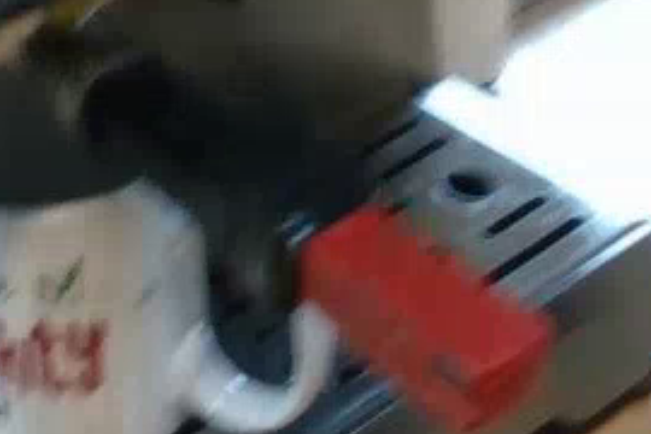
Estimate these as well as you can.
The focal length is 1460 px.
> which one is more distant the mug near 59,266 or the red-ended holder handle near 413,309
mug
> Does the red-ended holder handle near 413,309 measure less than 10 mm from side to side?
No
